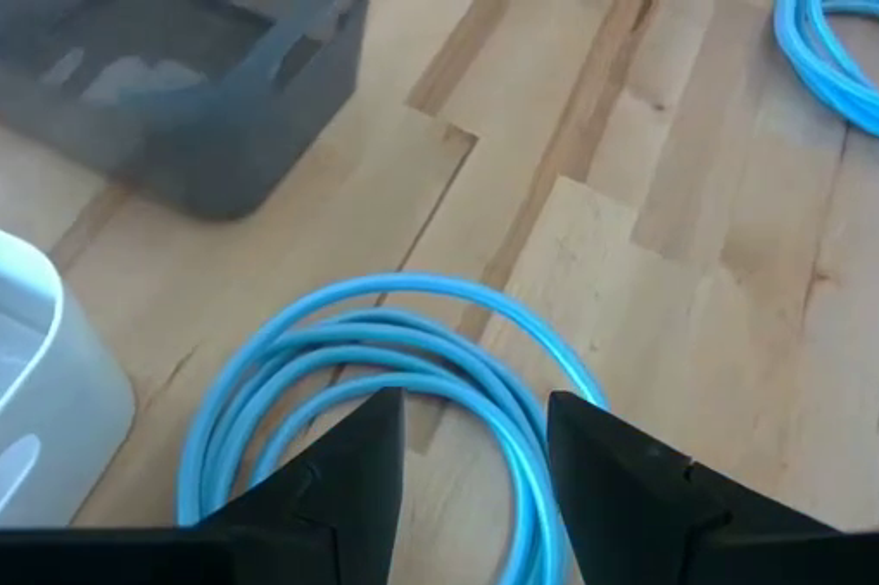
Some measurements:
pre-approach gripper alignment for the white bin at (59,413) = Left: 11.2 centimeters / down: 2.2 centimeters
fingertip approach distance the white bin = 3.8 centimeters
